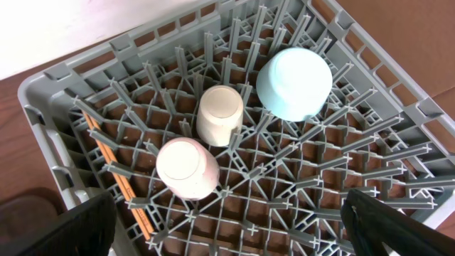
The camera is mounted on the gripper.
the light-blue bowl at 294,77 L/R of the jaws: right
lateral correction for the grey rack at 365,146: right
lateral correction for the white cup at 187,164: left by 4.3 cm
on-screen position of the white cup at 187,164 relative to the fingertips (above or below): above
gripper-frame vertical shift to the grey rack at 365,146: down by 12.2 cm
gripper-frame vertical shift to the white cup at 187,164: down by 7.1 cm
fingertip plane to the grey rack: 27.2 cm
